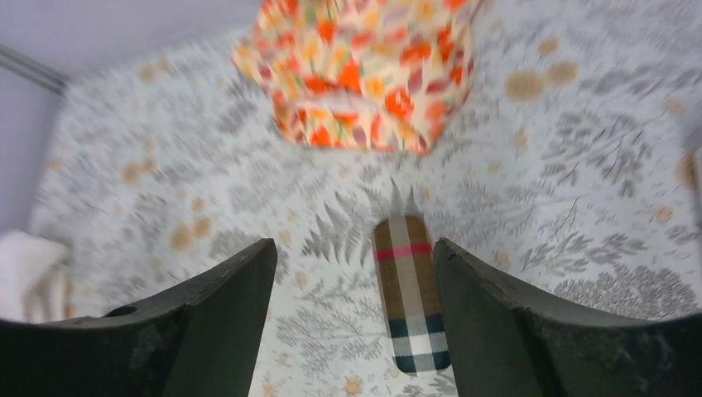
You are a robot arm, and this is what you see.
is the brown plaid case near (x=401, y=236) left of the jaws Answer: No.
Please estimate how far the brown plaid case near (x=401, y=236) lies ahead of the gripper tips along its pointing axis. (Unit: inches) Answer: Around 5.0 inches to go.
